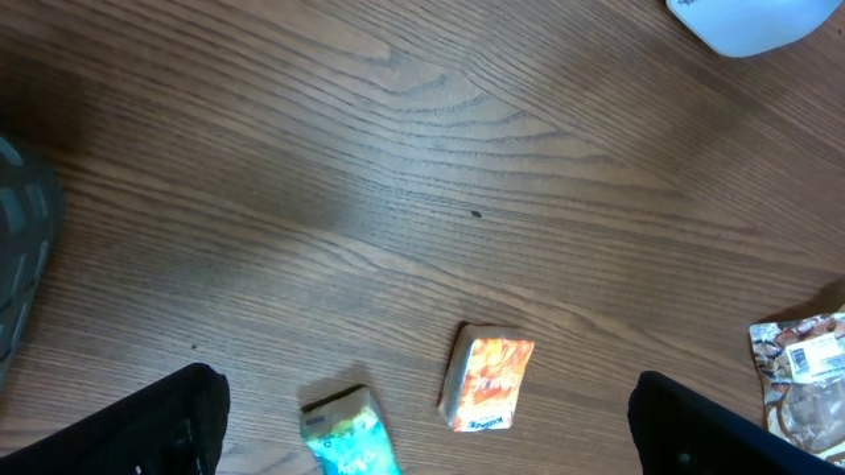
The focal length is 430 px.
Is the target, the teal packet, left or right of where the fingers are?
left
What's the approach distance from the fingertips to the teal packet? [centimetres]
12.4 centimetres
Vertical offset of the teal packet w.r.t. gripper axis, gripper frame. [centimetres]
16.5 centimetres down
